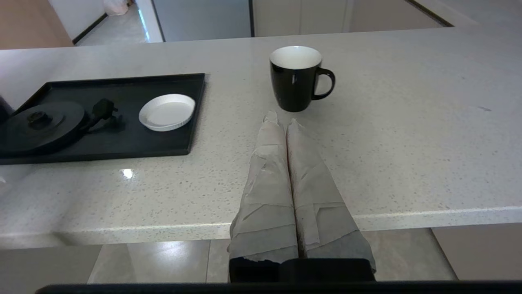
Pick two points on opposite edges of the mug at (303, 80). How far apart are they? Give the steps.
Real size ≈ 11.2 cm
Edge pixels: (294, 45), (309, 104)
Size in the image = sqrt((309 - 294)^2 + (104 - 45)^2) = 61 px
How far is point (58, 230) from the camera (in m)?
0.33
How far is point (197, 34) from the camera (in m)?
1.79
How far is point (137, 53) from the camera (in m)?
0.68
